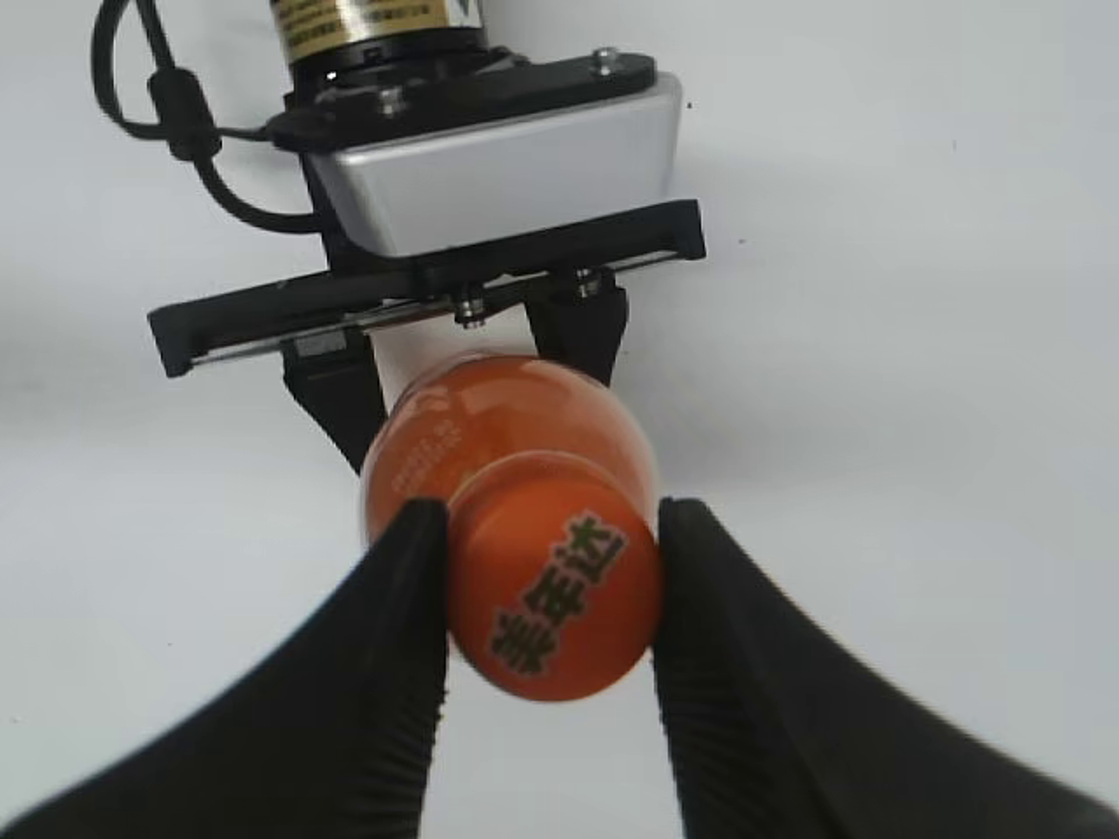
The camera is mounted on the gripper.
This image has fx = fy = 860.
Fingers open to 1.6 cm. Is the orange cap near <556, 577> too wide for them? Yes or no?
Yes

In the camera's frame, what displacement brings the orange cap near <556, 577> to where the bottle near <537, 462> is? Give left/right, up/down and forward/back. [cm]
Left: 0.3 cm / up: 1.3 cm / forward: 0.9 cm

